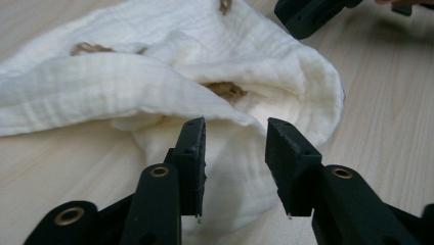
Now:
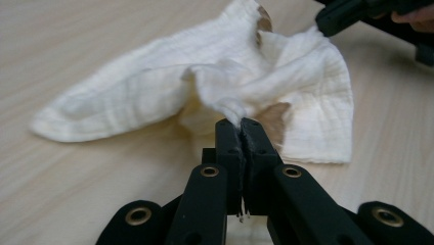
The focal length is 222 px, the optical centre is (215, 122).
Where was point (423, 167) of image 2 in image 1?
[392, 126]
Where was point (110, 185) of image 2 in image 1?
[37, 178]
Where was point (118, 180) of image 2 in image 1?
[47, 171]
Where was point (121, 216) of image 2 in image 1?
on the gripper
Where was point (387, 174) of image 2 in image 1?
[354, 136]
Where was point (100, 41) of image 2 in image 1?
[27, 14]
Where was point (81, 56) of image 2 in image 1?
[2, 33]
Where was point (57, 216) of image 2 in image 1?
out of view
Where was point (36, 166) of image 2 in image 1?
out of view
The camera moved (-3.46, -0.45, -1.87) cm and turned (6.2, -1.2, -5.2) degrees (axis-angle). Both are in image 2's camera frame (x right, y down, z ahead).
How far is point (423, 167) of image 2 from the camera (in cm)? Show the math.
Match in image 1: (392, 126)
Lens distortion: small
Corrected for the turn = (392, 126) rotated by (-6.2, 1.2, 5.2) degrees = (400, 167)
Shift in x = 400 - 423 = -23 px
Pixels from centre = 400 - 215 = 185 px
Depth = (focal length · move right - pixels from centre · move ahead) / shift = (222 · (-3.46) - 185 · (-1.87)) / (-23) = (-768.12 - (-345.95)) / (-23) = -422.17 / (-23) = 18.4 cm
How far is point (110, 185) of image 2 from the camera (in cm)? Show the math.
Match in image 1: (37, 178)
Lens distortion: small
Corrected for the turn = (37, 178) rotated by (-6.2, 1.2, 5.2) degrees = (34, 186)
Shift in x = 34 - 110 = -76 px
Pixels from centre = 34 - 215 = -181 px
Depth = (focal length · move right - pixels from centre · move ahead) / shift = (222 · (-3.46) - (-181) · (-1.87)) / (-76) = (-768.12 - 338.47) / (-76) = -1106.59 / (-76) = 14.6 cm
